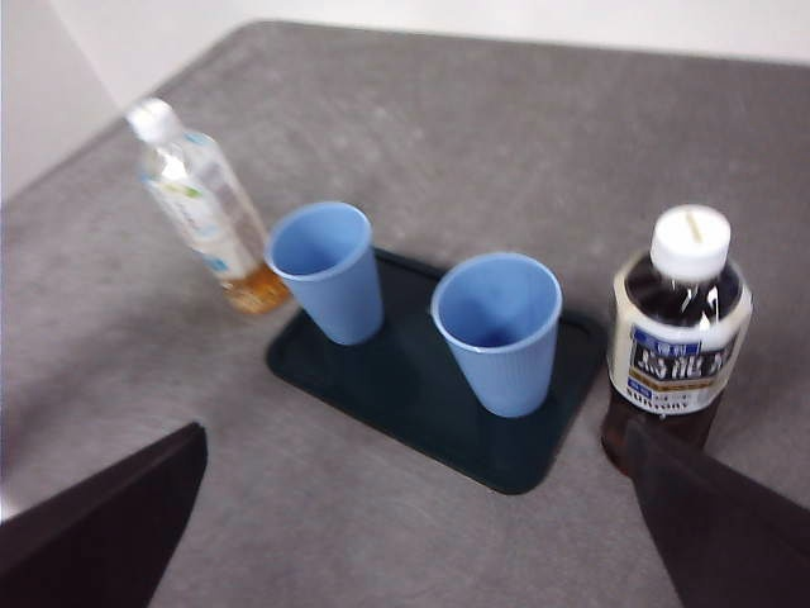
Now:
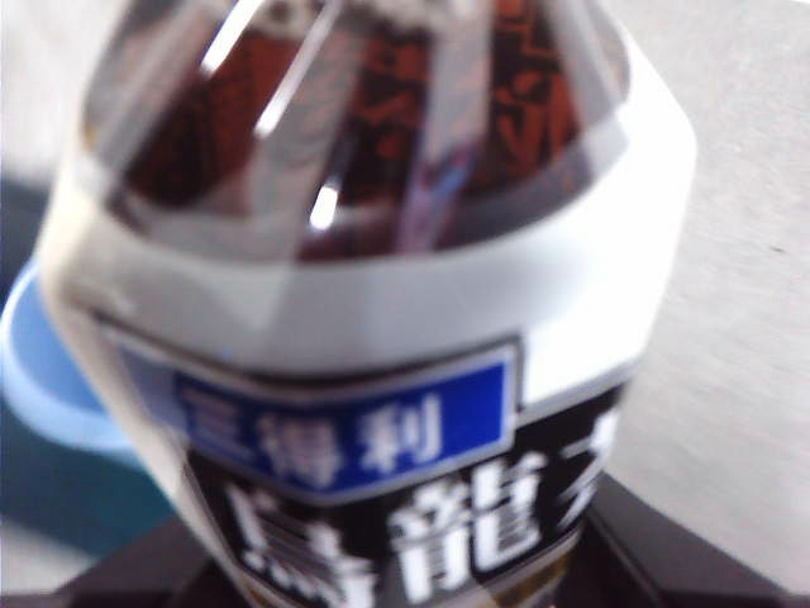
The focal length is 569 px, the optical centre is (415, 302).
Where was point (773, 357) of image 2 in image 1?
out of view
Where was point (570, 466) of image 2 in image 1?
on the gripper
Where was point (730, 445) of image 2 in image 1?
out of view
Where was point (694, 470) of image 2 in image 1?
out of view
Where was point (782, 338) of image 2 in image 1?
out of view
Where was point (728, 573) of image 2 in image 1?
on the gripper
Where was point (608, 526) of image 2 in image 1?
on the gripper
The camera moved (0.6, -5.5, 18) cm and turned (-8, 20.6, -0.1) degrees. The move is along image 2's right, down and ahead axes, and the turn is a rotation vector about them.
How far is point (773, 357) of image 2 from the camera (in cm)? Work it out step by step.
In image 1: out of view, so can't triangulate
Depth: about 31.6 cm
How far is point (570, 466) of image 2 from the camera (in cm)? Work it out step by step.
In image 1: it moves with the camera, so can't triangulate
Depth: about 10.0 cm
